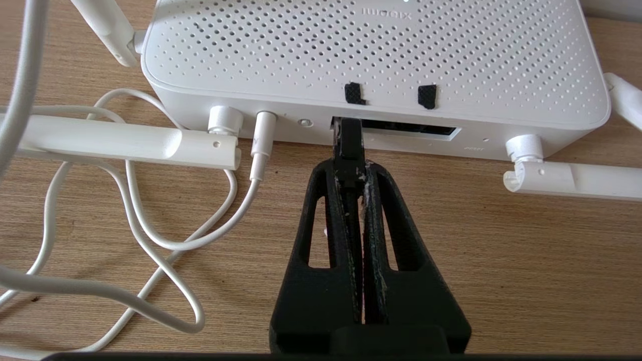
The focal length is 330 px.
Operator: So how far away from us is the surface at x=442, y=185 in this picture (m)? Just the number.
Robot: 0.157
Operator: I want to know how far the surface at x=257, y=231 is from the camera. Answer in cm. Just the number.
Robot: 14.2
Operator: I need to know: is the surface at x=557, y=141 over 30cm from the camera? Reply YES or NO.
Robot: NO
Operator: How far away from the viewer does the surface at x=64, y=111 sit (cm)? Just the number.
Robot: 13.4
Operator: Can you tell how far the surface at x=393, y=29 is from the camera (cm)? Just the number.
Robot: 14.1
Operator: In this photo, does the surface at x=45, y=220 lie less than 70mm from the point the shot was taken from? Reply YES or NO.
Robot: NO
